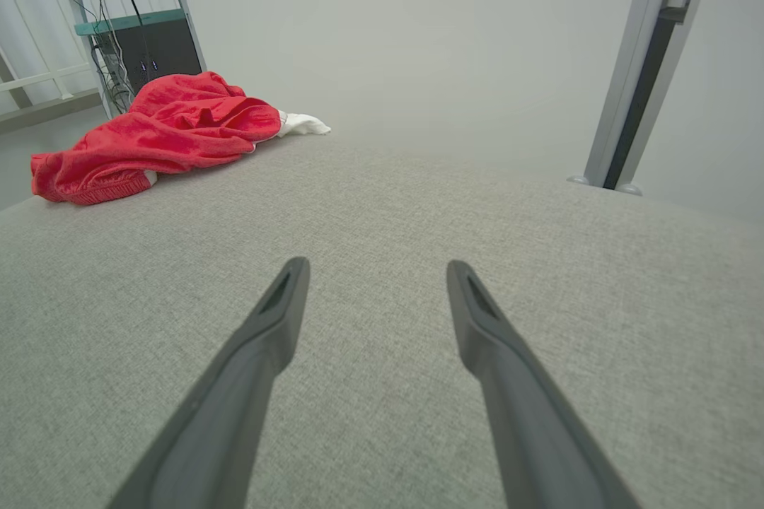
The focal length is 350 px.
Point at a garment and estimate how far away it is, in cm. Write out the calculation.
Pixel: (157, 138)
Edge pixels: (31, 172), (262, 99)
Apparent size = sqrt((262 - 31)^2 + (172 - 99)^2) = 242 px
True size ≈ 25.1 cm
Distance = focal length * true size / apparent size = 350 * 25.1 / 242 = 36.3 cm
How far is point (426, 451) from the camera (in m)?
0.13
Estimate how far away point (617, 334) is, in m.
0.17
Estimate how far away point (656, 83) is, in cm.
46.0
